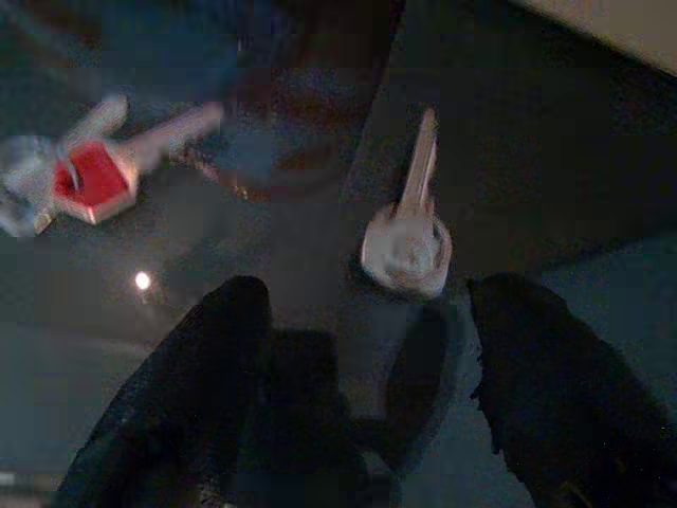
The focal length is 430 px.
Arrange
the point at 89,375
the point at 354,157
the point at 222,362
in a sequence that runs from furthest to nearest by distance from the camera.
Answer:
the point at 354,157, the point at 89,375, the point at 222,362

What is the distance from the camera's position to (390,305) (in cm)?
12.3

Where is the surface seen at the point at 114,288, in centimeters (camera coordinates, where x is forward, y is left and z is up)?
(12.0, 6.3, -1.1)

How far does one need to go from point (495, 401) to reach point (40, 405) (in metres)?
0.109

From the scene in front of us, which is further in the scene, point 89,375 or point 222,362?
point 89,375

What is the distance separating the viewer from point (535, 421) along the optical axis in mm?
71

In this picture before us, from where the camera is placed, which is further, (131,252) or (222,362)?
(131,252)

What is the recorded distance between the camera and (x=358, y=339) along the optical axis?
120 mm

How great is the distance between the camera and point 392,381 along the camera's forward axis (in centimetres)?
11.7

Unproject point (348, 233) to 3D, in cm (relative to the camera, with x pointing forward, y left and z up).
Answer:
(12.8, -0.3, 0.5)

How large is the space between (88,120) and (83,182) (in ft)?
0.084

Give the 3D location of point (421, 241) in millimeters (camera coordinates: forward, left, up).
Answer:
(121, -24, 2)

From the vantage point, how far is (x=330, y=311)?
12.2 cm

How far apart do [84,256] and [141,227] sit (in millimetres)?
17

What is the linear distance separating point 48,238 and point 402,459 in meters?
0.116

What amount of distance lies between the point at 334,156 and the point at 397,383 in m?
0.072

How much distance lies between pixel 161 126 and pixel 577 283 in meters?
0.137

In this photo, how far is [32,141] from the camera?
12.5 centimetres

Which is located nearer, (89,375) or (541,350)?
(541,350)

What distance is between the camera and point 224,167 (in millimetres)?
135

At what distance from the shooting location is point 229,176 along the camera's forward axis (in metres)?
0.134

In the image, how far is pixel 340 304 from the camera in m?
0.122

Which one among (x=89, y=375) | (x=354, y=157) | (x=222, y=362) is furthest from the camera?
(x=354, y=157)
